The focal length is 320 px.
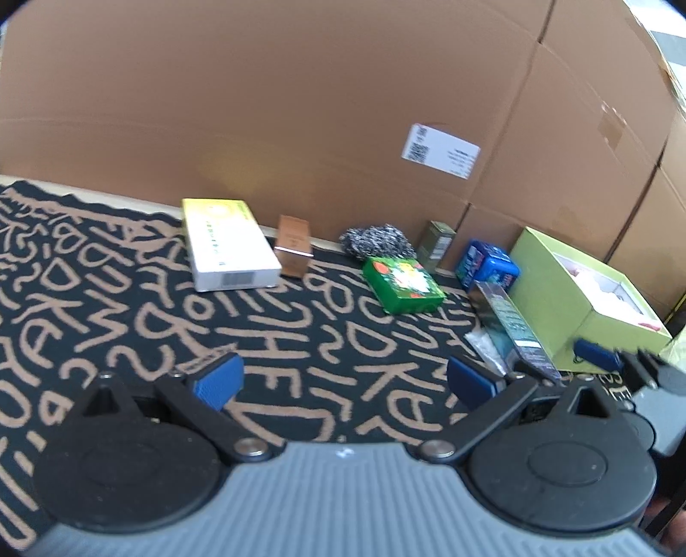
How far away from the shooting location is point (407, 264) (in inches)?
12.58

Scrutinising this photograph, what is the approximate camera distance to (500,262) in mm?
339

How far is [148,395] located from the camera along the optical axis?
78 millimetres

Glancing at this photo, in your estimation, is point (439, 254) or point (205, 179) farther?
point (439, 254)

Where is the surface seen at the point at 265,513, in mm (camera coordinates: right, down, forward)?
(-13, 39, 42)

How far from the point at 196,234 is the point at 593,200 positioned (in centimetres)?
50.3

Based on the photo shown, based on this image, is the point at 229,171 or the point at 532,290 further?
the point at 532,290

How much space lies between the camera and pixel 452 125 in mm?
288

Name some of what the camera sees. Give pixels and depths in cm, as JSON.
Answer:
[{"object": "small brown box", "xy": [294, 253], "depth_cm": 26.3}, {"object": "patterned tabletop", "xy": [129, 300], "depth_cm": 18.9}, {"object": "cardboard wall", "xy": [300, 107], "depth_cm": 26.9}]

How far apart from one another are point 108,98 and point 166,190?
13.1 centimetres

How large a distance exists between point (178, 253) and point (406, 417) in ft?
0.72

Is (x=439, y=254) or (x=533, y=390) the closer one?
(x=533, y=390)

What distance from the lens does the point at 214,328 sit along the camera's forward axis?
201 millimetres

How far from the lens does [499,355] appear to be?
0.27m

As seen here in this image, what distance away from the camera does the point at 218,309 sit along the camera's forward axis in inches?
8.54

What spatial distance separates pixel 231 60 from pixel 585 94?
0.40m

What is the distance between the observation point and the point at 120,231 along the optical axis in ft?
0.79

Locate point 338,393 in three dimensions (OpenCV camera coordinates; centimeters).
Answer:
(-0.4, 7.3, 19.5)
